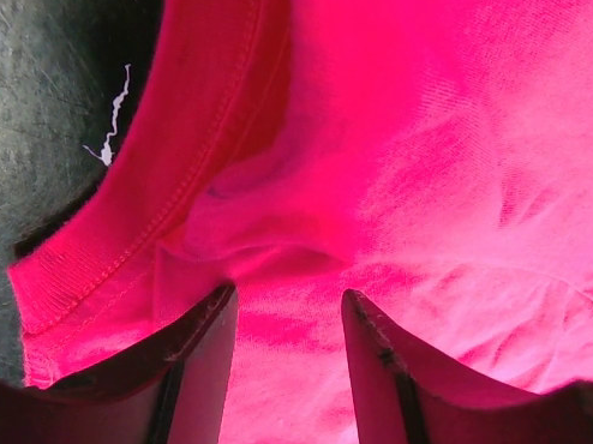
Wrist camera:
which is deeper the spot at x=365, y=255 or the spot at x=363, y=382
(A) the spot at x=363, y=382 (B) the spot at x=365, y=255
B
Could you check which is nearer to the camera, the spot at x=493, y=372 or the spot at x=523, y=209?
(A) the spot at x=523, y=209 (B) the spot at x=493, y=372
A
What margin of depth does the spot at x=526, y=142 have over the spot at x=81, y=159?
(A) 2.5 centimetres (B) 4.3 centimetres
B
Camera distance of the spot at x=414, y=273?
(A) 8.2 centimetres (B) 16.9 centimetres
B
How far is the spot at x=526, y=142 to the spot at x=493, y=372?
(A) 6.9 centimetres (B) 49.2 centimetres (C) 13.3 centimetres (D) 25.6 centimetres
C
